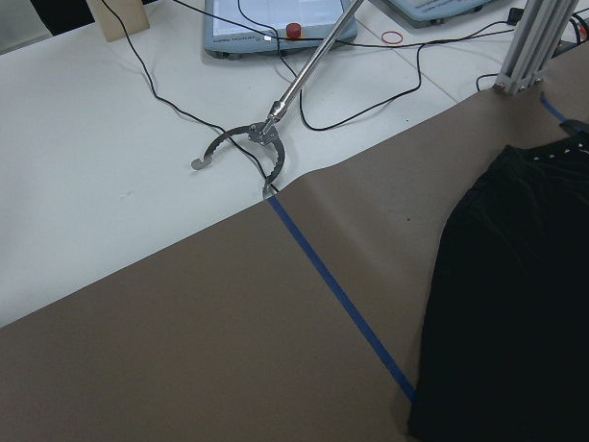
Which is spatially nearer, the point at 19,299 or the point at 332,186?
the point at 332,186

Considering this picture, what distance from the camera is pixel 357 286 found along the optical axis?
47.5 centimetres

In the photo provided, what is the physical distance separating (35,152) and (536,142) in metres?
0.769

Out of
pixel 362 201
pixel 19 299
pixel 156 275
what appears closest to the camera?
pixel 156 275

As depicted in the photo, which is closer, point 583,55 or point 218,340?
point 218,340

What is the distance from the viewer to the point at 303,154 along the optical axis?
0.725 meters

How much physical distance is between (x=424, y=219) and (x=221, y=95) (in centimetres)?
46.7

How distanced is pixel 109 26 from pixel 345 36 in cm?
47.4

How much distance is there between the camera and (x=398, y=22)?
3.013 feet

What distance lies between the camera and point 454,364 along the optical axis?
42.1 cm

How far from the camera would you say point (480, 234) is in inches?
19.39

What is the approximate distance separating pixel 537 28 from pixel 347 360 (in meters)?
0.461

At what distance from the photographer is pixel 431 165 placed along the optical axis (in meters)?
0.565

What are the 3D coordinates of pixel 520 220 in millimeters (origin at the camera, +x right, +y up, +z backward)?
(255, 1, -503)

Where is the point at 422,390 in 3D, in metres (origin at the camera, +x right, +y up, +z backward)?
(0.117, -0.156, -0.408)

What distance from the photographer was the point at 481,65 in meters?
0.830

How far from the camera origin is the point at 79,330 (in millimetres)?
462

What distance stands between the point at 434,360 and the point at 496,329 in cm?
7.1

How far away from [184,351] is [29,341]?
163 mm

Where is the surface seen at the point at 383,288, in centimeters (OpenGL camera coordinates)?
(9.5, -7.2, -47.2)

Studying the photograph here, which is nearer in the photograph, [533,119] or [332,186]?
[332,186]

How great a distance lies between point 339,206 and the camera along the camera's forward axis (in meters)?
0.534

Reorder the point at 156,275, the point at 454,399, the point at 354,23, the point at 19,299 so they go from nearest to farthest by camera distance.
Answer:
1. the point at 454,399
2. the point at 156,275
3. the point at 19,299
4. the point at 354,23
